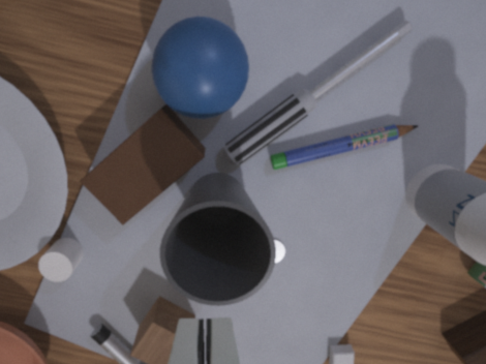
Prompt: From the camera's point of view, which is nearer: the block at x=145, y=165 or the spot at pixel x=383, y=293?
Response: The block at x=145, y=165

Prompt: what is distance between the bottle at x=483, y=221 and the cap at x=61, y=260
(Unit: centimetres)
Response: Around 28.8 cm

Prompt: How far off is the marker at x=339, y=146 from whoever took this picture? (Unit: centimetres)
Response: Around 29.1 cm

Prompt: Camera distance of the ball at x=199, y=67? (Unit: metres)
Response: Around 0.219 m

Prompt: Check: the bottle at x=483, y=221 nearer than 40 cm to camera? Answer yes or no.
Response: Yes

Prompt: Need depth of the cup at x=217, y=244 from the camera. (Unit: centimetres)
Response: Around 28.4 cm

